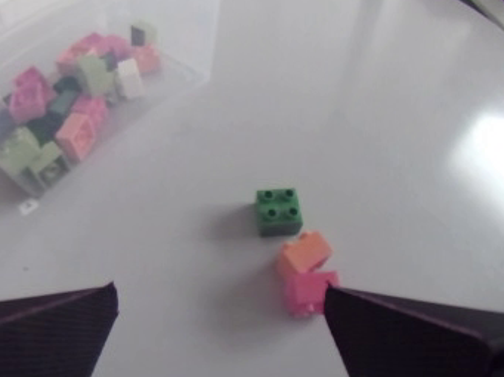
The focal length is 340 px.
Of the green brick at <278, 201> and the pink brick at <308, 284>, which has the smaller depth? the pink brick
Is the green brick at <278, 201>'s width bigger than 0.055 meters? no
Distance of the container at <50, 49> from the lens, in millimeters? 182 millimeters
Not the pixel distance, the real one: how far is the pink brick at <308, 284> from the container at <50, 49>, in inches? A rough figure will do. 9 inches
